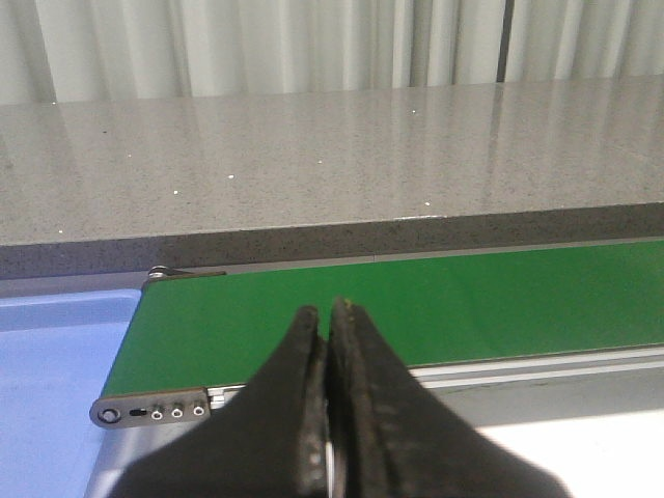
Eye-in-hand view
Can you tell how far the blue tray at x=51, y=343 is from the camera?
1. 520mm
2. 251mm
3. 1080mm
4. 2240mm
1
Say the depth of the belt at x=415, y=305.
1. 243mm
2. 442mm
2
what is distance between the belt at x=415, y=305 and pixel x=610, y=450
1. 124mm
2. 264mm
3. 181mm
3
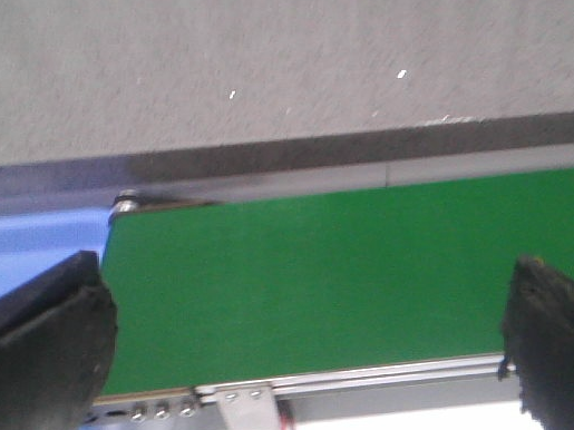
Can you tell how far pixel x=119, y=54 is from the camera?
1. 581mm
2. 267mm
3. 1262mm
1
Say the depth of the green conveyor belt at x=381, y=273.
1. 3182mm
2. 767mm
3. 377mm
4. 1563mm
3
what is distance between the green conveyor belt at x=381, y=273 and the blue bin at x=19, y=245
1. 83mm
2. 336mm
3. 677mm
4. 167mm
2
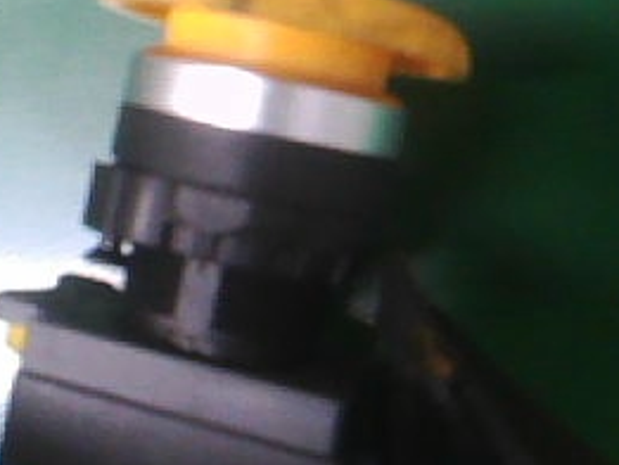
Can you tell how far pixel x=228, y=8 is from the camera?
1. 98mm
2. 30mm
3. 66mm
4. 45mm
1
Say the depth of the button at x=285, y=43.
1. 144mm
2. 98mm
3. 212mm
2
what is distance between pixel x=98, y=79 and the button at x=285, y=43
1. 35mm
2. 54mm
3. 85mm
2
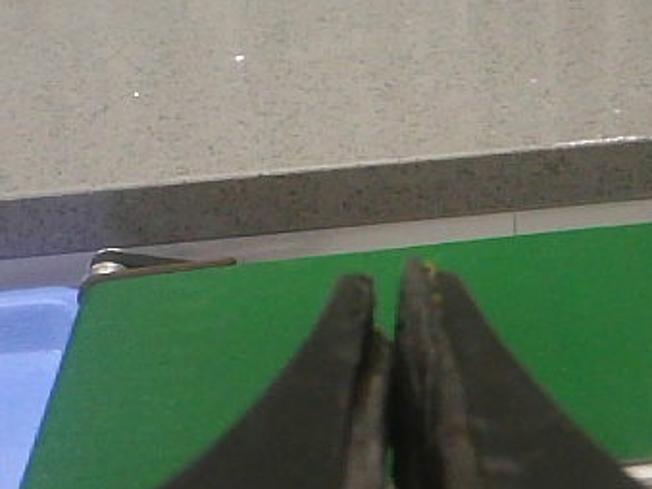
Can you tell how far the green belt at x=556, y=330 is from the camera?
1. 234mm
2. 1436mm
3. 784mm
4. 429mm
4
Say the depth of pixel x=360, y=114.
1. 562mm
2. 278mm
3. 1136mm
1
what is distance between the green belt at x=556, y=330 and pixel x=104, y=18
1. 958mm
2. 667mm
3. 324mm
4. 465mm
4
